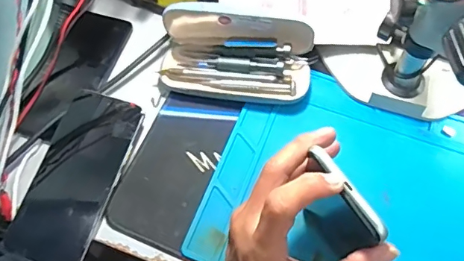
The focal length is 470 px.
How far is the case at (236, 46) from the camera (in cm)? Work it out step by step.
Endpoints: (163, 24), (313, 39)
Actual size ≈ 16.2 cm
Size in the image = √((313 - 163)² + (39 - 24)²) = 151 px
Distance = focal length · actual size / size in the image = 470 · 16.2 / 151 = 50.4 cm
